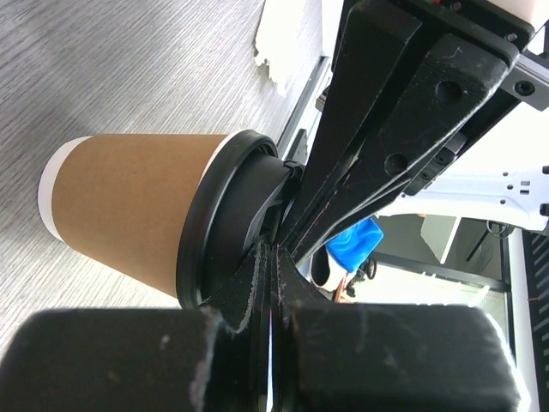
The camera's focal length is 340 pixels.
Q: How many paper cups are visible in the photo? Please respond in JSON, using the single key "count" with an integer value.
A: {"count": 1}
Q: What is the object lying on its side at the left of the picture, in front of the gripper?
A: A brown paper cup with a black lid
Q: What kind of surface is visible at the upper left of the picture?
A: A grey wood-grain surface
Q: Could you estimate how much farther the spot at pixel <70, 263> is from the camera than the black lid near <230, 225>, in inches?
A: 2.3
